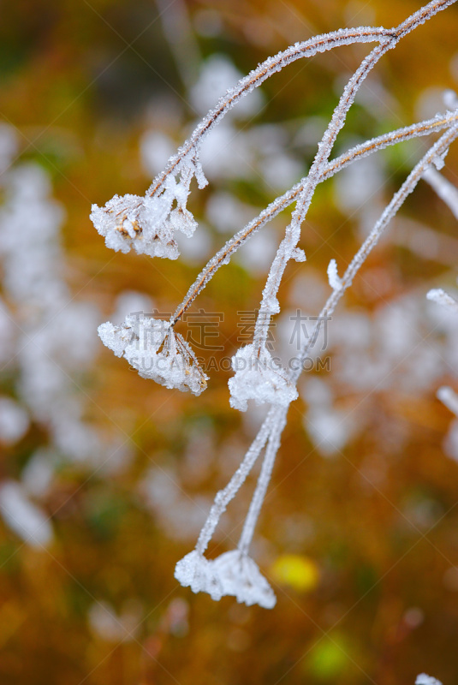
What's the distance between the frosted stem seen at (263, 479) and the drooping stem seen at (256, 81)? 5.2 centimetres.
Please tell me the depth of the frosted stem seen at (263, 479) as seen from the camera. 9.8 centimetres.
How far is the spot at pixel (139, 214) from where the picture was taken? 8.3 centimetres.
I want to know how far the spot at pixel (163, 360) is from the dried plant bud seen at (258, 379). 1.3 centimetres.
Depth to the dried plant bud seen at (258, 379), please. 8.7 centimetres.
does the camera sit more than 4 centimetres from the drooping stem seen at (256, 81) Yes.
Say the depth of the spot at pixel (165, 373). 8.8 centimetres.
